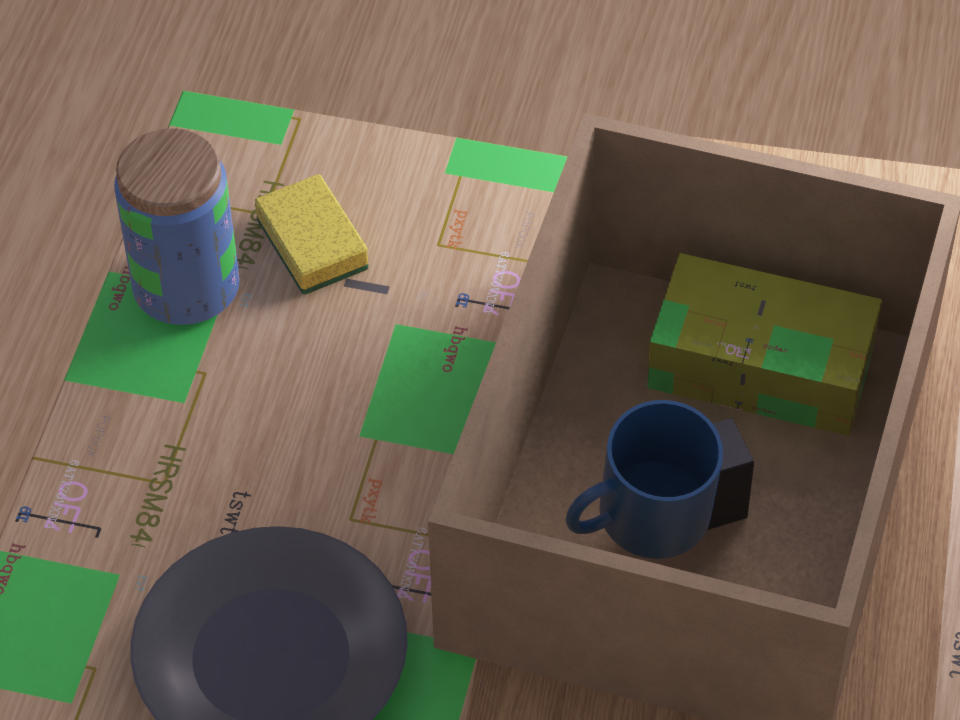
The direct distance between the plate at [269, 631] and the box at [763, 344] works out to forty-four centimetres.
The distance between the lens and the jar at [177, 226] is two hundred thirteen centimetres.
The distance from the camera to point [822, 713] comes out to one hundred ninety-six centimetres.
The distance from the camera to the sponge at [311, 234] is two hundred twenty-six centimetres.
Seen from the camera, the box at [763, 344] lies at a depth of two hundred thirteen centimetres.
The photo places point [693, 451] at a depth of two hundred one centimetres.
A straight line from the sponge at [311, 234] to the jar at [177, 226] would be sixteen centimetres long.
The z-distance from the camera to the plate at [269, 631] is two hundred six centimetres.
